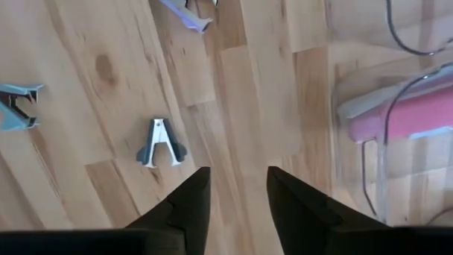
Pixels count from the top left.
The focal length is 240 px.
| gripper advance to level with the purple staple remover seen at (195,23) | 14.9 cm |
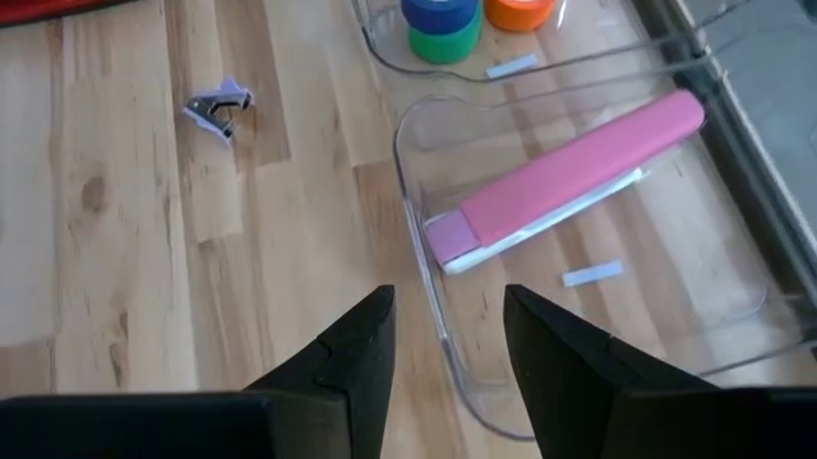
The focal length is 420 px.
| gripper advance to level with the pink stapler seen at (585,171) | 14.1 cm |
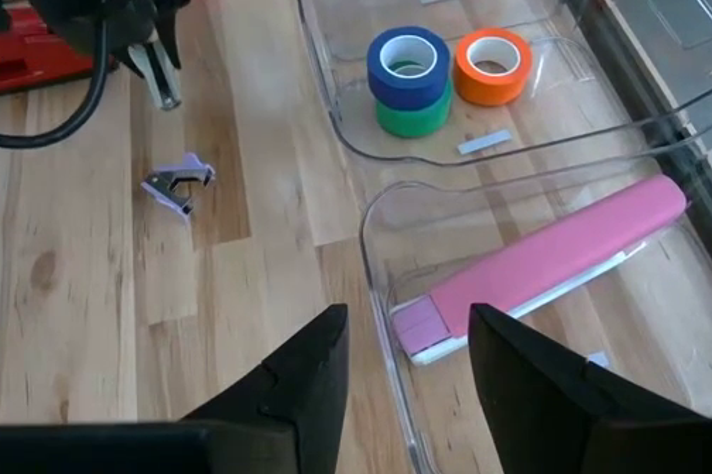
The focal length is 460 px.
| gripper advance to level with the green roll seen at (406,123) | 27.2 cm |
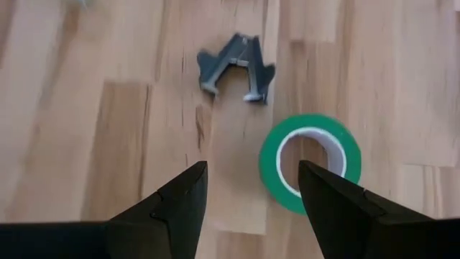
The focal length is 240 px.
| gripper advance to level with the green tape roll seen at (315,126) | 4.3 cm |
